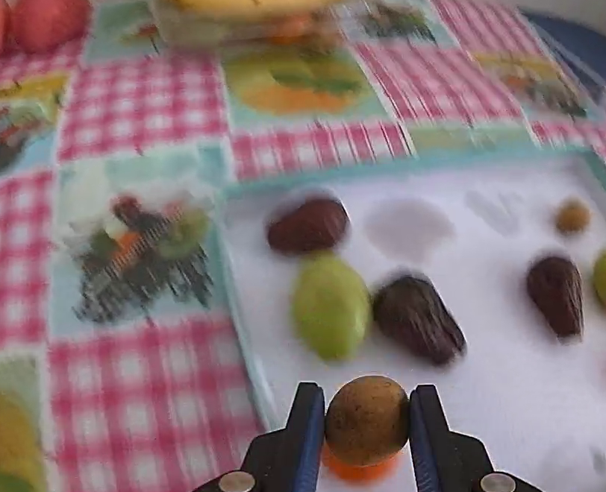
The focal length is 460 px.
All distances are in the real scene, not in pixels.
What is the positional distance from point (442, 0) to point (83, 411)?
1.710 feet

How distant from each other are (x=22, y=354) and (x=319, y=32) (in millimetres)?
314

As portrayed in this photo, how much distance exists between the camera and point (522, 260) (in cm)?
26.8

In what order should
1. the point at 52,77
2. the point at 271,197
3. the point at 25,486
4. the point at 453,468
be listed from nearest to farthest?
the point at 453,468 → the point at 25,486 → the point at 271,197 → the point at 52,77

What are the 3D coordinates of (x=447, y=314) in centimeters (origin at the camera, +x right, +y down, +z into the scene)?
(7.2, 3.4, 22.0)

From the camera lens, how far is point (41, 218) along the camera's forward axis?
0.254 metres

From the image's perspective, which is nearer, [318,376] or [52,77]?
[318,376]

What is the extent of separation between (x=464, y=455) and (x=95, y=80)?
361 mm

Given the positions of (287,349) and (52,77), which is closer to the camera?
(287,349)

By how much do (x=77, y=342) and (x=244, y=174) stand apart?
0.141m

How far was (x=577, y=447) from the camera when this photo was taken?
0.203 meters

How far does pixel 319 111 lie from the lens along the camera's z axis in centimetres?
31.6

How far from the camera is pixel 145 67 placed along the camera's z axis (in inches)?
13.34

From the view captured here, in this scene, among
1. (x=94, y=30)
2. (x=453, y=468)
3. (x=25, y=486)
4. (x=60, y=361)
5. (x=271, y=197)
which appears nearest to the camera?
(x=453, y=468)

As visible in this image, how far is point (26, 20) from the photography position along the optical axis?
1.032 ft

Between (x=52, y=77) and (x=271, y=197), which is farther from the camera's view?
(x=52, y=77)

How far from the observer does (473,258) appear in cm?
26.5

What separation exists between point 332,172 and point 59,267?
0.168m

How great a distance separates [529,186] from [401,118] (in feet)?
0.353

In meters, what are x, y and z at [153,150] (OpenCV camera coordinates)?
(-0.098, -0.063, 0.285)

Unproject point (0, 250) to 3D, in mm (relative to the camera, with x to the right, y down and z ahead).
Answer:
(-189, 0, 240)

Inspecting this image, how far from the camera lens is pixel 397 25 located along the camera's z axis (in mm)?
418

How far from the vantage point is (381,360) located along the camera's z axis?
22.4 centimetres
